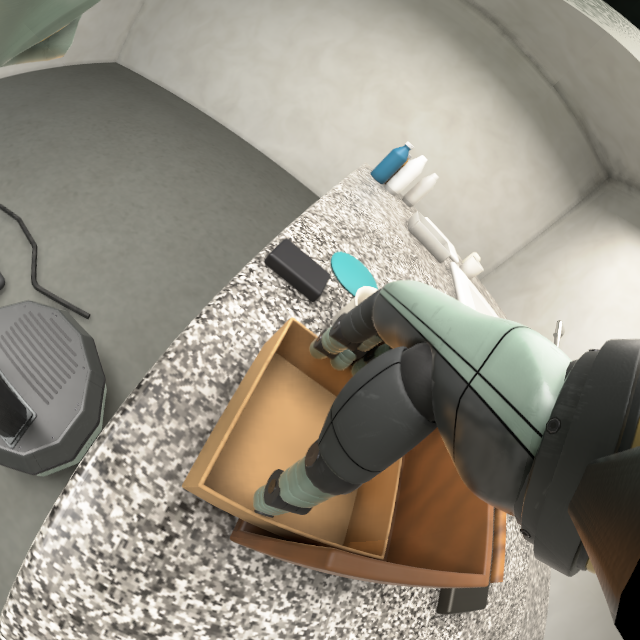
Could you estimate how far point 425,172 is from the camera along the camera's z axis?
2.463m

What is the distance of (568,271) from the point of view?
1.795m

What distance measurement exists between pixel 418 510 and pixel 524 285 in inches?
109.94

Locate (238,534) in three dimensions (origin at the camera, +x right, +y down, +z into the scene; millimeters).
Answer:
(-62, 162, 166)

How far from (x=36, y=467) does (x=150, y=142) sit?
2.359 m

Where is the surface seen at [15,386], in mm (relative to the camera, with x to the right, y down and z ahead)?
(-875, 191, 460)

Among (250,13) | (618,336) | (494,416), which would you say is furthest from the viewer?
(250,13)

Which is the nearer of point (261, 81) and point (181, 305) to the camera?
point (181, 305)

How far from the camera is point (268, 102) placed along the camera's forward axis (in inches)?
93.78

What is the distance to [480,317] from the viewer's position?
0.264 ft

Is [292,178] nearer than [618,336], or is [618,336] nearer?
[618,336]

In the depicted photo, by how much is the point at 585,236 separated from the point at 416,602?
303.3 cm

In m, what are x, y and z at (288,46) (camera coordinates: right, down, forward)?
(-0.321, -2.785, 1.927)

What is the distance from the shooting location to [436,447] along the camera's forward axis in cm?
28.9

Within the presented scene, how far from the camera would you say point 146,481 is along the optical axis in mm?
162

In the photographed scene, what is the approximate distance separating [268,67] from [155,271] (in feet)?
8.419

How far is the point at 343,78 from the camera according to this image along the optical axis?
2067mm

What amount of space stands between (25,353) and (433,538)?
1053mm

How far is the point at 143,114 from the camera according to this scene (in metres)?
1.863

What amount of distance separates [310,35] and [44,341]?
323.3cm

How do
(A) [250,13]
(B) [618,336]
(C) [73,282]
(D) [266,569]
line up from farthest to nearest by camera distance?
(A) [250,13]
(B) [618,336]
(C) [73,282]
(D) [266,569]

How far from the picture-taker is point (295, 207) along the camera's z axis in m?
2.487

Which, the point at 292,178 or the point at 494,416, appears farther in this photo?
the point at 292,178
